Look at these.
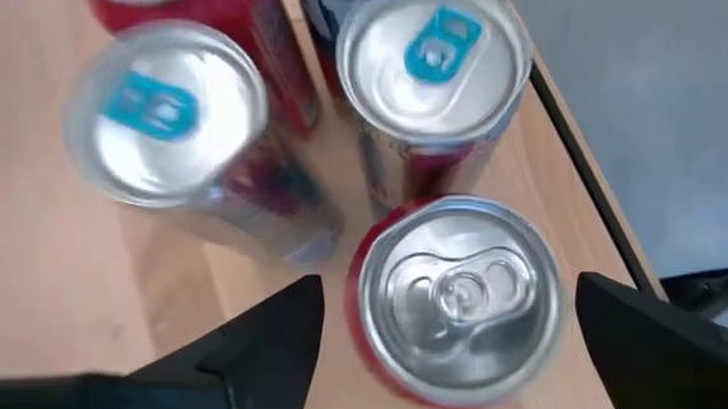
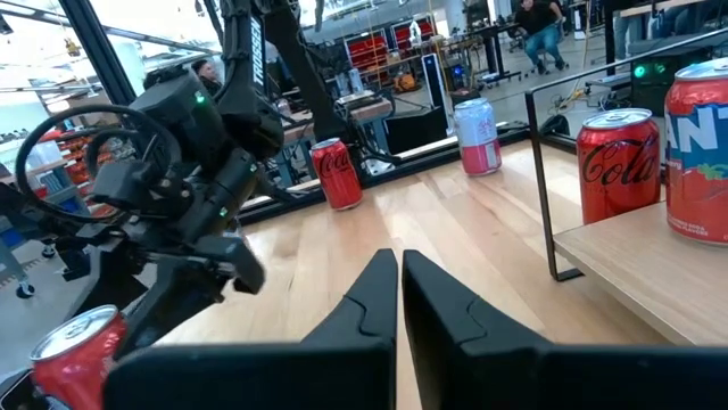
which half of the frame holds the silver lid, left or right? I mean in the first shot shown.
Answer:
left
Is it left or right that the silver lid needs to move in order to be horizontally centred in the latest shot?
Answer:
right
